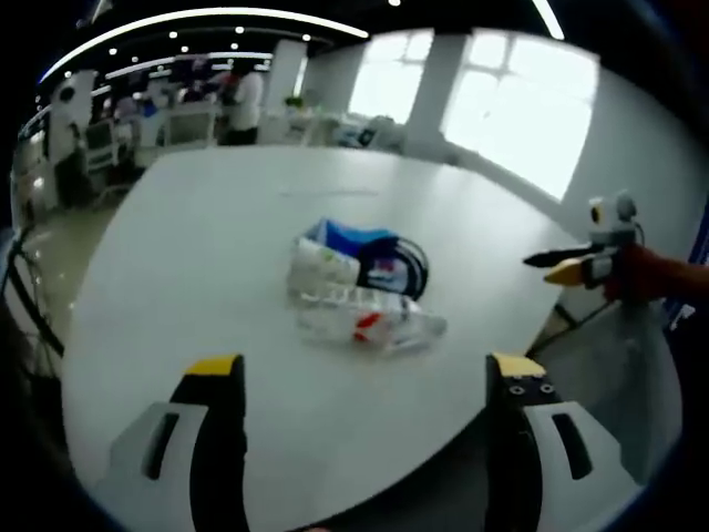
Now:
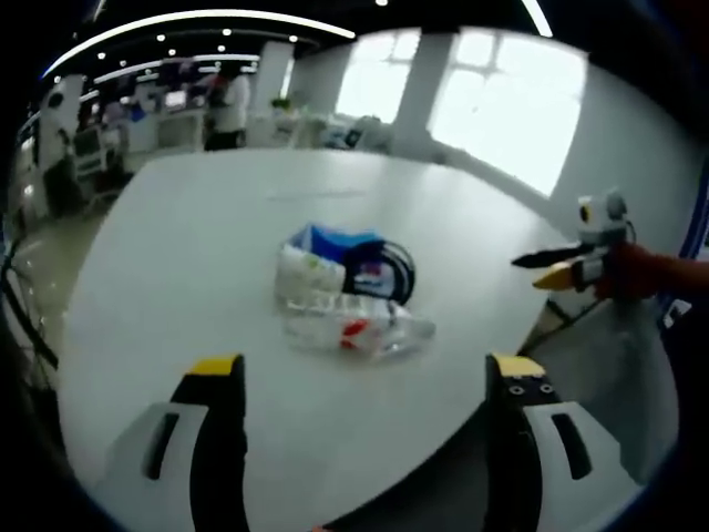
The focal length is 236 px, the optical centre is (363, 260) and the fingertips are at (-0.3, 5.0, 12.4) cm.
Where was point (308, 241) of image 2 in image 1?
[323, 235]
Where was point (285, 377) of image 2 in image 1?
[295, 370]
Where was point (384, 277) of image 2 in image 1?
[398, 273]
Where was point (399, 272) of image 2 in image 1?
[412, 268]
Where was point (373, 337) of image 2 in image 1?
[385, 330]
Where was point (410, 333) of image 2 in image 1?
[422, 328]
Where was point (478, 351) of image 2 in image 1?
[482, 350]
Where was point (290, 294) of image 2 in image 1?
[304, 287]
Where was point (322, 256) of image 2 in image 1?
[337, 250]
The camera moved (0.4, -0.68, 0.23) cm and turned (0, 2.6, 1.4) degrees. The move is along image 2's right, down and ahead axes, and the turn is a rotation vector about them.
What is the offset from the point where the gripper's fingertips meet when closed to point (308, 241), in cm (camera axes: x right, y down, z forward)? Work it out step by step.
In image 1: (323, 235)
Lens distortion: small
Corrected for the turn = (323, 235) rotated by (0, -2.6, -1.4) degrees = (311, 236)
Parallax in y = 236 - 241 = -5 px, too small to triangulate
Depth by eye ~ 34.6 cm
Right of the camera ~ -8.3 cm
Down from the camera ~ -3.0 cm
From the fingertips = (right, down, depth) - fingertips = (-8.3, -3.0, 34.6) - (-0.3, 5.0, 12.4) = (-8.0, -8.0, 22.2) cm
Would closing now pinch that exact spot? no
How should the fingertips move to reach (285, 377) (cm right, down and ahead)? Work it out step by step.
In image 1: (295, 370)
Lens distortion: too large to triangulate
Depth by eye ~ 21.0 cm
Right of the camera ~ -8.0 cm
Down from the camera ~ 11.9 cm
From the fingertips = (right, down, depth) - fingertips = (-8.0, 11.9, 21.0) - (-0.3, 5.0, 12.4) = (-7.7, 6.9, 8.6) cm
Would closing now pinch that exact spot? no
